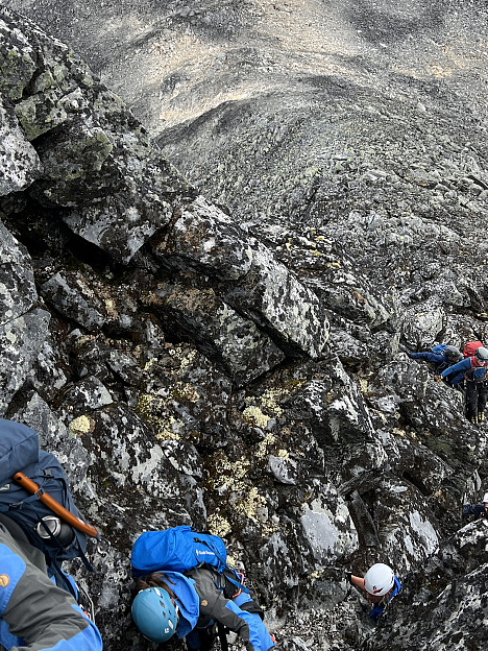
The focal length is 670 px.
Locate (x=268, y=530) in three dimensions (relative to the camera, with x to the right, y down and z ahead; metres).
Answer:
(0.31, 2.63, 9.03)

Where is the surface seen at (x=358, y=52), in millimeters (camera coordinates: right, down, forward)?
(6512, -15480, 36686)

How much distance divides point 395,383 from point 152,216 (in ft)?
20.1

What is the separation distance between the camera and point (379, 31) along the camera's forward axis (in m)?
39.0

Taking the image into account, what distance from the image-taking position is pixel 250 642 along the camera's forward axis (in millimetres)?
7094

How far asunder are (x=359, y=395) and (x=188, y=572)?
15.9 ft

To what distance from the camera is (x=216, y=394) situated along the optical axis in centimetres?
993

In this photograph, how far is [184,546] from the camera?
7116 mm

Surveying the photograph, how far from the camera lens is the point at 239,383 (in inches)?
404

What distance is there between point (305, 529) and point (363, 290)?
643 cm

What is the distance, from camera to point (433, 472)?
11.9m

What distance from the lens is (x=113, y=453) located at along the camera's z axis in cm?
829

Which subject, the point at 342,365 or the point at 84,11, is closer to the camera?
the point at 342,365

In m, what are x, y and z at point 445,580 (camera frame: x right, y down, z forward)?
(2.75, 3.45, 9.70)

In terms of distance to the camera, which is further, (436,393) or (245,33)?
(245,33)

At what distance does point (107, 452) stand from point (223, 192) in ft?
63.5

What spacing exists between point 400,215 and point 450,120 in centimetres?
1109

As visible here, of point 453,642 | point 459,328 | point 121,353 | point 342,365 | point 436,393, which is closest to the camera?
point 453,642

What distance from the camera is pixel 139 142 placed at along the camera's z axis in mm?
10643

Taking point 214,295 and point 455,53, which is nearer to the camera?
point 214,295

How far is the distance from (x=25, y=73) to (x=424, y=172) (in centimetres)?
1825

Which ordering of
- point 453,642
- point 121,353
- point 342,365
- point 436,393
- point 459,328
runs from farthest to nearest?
point 459,328 → point 436,393 → point 342,365 → point 121,353 → point 453,642

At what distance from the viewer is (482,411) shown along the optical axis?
15570 mm
